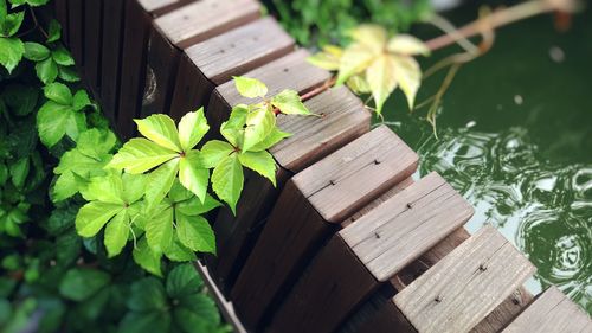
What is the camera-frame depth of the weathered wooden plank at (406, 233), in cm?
29.6
